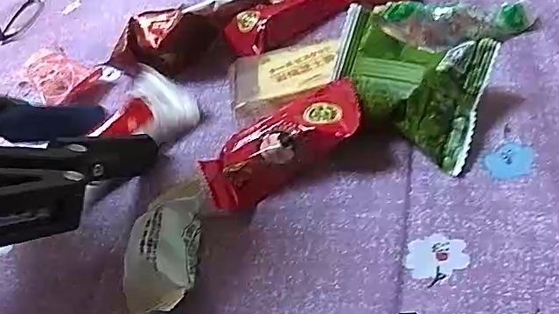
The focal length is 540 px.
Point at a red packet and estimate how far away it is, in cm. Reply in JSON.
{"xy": [270, 151], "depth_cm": 19.5}
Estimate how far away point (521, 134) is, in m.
0.187
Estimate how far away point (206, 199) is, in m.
0.216
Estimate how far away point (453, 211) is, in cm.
17.8
